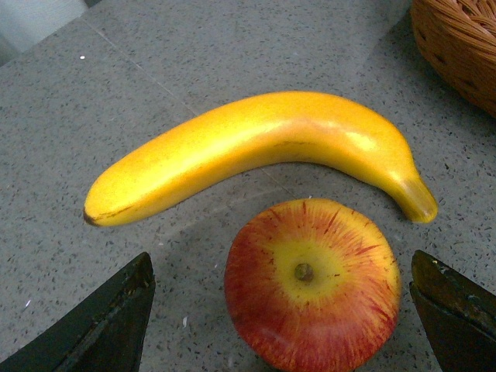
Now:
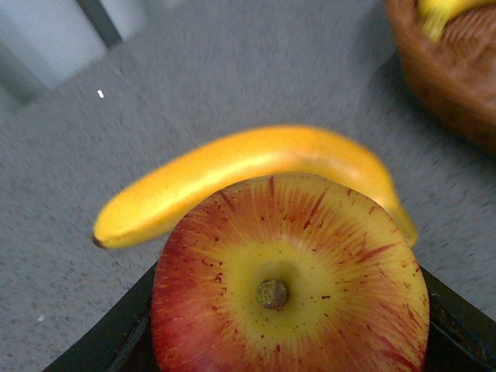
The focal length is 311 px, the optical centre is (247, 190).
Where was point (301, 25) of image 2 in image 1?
out of view
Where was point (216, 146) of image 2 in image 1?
[221, 113]
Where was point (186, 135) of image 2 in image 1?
[182, 103]
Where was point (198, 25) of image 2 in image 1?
out of view
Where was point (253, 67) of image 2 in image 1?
[253, 31]
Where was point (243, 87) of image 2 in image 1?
[243, 52]
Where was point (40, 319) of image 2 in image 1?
[26, 304]
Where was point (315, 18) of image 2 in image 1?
out of view
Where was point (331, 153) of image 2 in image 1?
[347, 121]
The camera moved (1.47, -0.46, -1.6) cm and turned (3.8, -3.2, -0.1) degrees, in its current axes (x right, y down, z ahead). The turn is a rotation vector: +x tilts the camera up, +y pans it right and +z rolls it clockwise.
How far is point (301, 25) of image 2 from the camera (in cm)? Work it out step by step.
Match in image 1: out of view, so can't triangulate
Estimated depth ≈ 30.6 cm
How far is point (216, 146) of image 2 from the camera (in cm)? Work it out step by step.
Match in image 1: (221, 113)
Lens distortion: small
Without the rotation = (221, 113) rotated by (-3.8, 3.2, 0.1) degrees = (239, 135)
Disparity in x = 239 − 216 = 23 px
Pixels from centre = 239 − 247 = -8 px
Depth = (focal length × move right − pixels from centre × move ahead) / disparity = (311 × 1.47 − (-8) × (-1.6)) / 23 = (457.17 − 12.8) / 23 = 444.37 / 23 = 19.3 cm
